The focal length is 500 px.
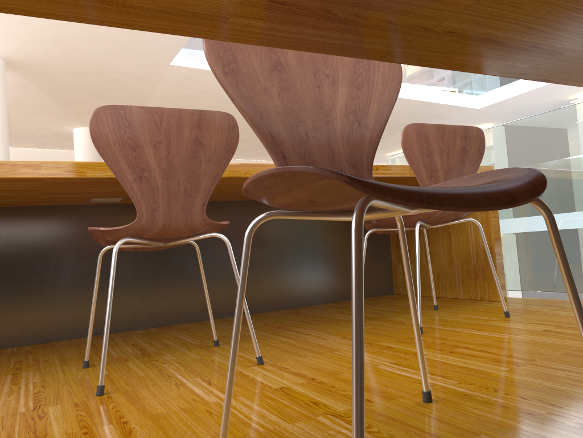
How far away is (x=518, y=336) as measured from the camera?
148 cm

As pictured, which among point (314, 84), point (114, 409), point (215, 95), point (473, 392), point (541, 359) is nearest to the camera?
point (314, 84)

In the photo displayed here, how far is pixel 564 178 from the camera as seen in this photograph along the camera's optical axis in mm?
2094

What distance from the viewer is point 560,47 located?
2.31 ft

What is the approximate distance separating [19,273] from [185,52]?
5.04 m

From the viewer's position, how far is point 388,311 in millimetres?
2207

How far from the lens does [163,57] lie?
6.16 metres

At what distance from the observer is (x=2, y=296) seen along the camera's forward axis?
6.52 ft

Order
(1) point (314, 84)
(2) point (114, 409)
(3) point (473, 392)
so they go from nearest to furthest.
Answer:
(1) point (314, 84)
(3) point (473, 392)
(2) point (114, 409)

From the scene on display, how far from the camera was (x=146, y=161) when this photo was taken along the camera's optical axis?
128 cm

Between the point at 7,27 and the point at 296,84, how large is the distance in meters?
5.38

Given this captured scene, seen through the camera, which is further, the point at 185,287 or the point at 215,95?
the point at 215,95

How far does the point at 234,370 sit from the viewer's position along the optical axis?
76 centimetres

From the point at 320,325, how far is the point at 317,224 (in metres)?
0.82

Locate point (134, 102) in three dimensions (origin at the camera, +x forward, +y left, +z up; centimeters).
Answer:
(759, 237, 174)

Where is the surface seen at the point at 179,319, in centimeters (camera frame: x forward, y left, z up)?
(230, 51, -46)

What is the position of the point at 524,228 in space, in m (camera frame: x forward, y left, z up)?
(2.26, -1.04, -0.04)

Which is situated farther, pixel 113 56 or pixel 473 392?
pixel 113 56

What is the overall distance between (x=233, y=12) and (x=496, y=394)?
831mm

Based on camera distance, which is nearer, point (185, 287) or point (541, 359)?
point (541, 359)

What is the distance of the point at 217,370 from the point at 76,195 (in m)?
0.91

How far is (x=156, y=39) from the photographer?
570 cm

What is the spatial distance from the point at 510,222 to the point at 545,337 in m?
0.98
